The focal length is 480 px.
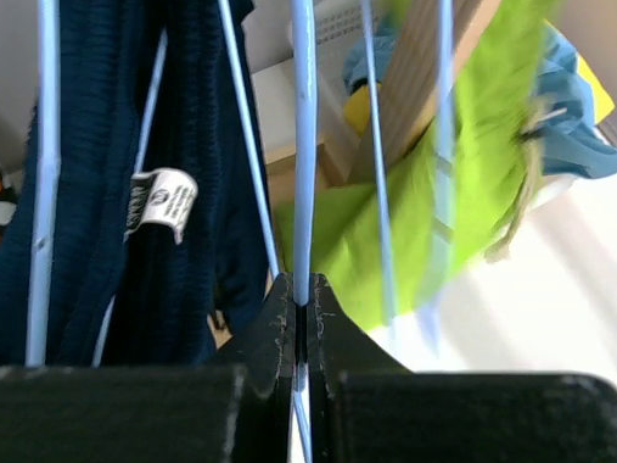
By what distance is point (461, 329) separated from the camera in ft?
1.911

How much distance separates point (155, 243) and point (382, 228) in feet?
0.719

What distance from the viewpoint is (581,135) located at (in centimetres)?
54.8

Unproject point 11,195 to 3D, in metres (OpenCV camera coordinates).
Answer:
(-0.250, -0.030, 0.393)

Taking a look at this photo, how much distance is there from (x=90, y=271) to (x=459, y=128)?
27.7 cm

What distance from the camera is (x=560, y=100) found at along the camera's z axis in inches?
21.65

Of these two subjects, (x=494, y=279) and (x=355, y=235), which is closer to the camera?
(x=355, y=235)

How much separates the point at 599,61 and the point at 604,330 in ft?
1.365

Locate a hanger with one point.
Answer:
[302, 113]

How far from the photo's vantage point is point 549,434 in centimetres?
3.1

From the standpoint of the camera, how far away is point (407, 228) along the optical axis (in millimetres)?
406

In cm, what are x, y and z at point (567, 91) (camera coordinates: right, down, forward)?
(30.1, -16.3, 54.8)

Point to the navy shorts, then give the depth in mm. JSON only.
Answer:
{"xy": [97, 174], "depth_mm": 202}

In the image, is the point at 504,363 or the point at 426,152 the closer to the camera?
the point at 426,152

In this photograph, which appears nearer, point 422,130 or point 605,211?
point 422,130

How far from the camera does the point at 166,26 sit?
236mm

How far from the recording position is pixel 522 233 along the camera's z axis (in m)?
0.631

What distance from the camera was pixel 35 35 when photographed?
46.5 centimetres

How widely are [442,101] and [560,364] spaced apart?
426 millimetres
